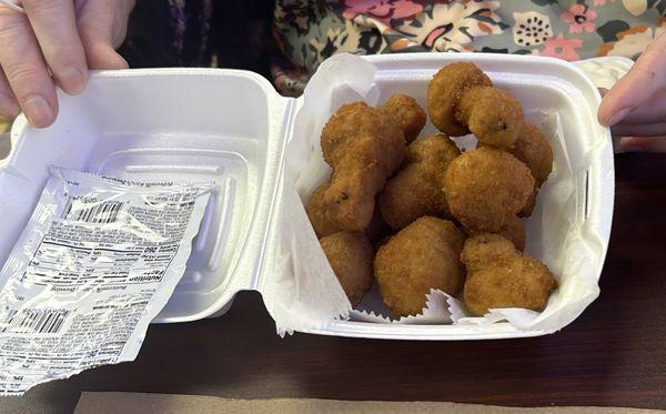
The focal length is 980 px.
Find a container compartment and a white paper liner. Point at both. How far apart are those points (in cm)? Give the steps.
Container compartment: pixel (556, 195), depth ≈ 43.1 cm
White paper liner: pixel (541, 230), depth ≈ 43.4 cm
Gap across the image ≈ 1.6 cm
Depth gap = 43.4 - 43.1 = 0.3 cm
Total distance = sqrt(gap across the image^2 + depth gap^2) = sqrt(1.6^2 + 0.3^2) = 1.6 cm
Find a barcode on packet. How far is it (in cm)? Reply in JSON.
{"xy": [93, 212], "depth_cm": 47.5}
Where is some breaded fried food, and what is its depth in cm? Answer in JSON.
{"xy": [355, 168], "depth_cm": 41.4}
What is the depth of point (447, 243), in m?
0.407
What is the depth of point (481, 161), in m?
0.401
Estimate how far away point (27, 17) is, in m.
0.497
